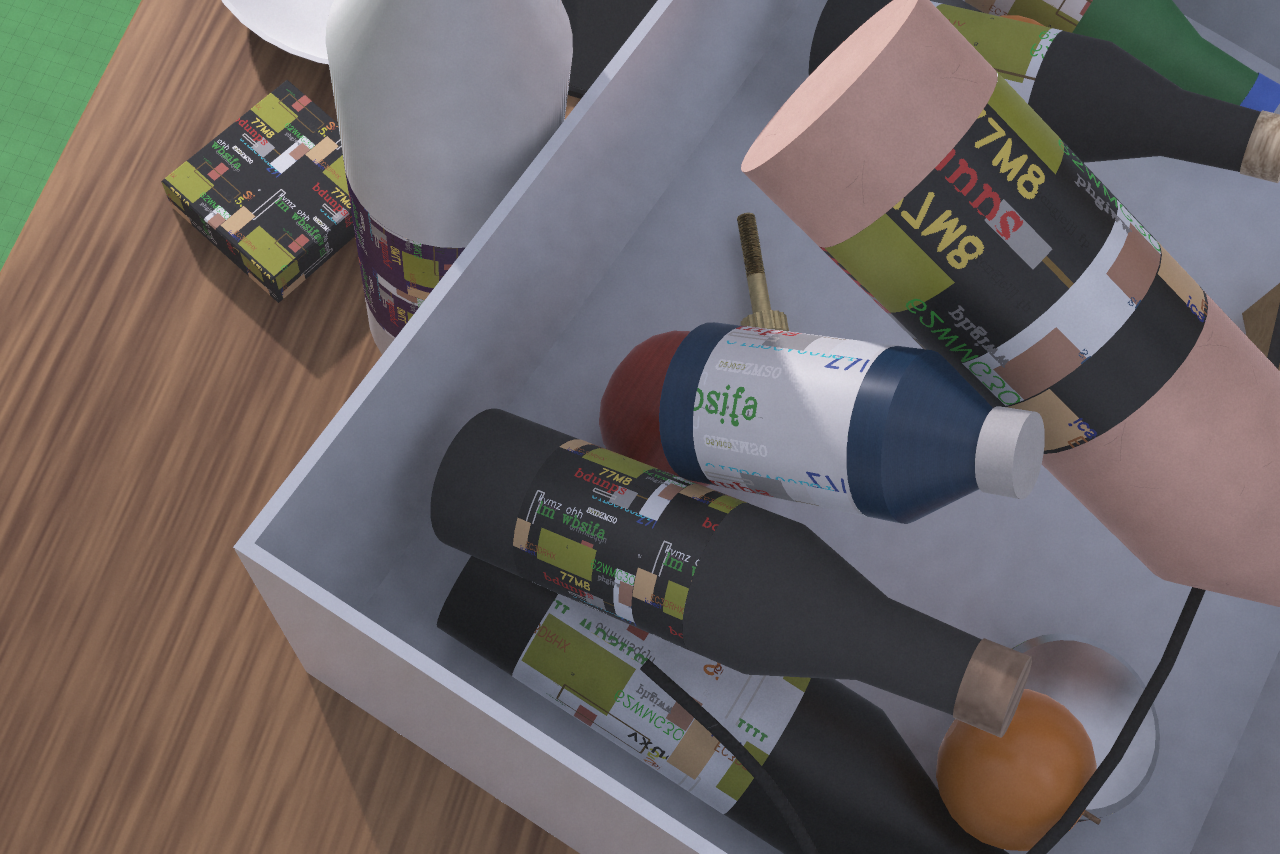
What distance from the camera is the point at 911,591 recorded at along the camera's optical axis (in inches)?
27.34

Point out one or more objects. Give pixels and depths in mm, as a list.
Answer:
- bottle (839,424): 480 mm

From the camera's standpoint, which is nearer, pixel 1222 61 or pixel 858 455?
pixel 858 455

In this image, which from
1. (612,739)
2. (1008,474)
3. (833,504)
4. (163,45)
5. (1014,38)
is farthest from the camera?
(163,45)

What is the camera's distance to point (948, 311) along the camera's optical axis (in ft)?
1.631

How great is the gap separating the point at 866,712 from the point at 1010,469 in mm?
179

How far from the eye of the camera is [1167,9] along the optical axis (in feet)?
2.521

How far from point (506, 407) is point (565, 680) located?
6.24 inches

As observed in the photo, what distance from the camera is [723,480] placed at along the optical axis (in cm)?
52.3

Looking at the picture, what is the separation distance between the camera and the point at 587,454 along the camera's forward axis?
54.6cm

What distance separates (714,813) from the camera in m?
0.647

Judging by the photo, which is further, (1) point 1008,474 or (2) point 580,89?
(2) point 580,89

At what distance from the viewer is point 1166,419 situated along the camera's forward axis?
1.642 ft

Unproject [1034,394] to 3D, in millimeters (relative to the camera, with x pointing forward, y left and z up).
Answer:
(506, -142, 12)

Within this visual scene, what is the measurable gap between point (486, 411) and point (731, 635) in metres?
0.141

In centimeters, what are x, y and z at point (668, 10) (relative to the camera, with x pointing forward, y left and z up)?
(53.9, -1.1, 16.0)

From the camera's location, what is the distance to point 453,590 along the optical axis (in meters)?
0.600

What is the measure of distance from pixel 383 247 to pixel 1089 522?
38.3 cm
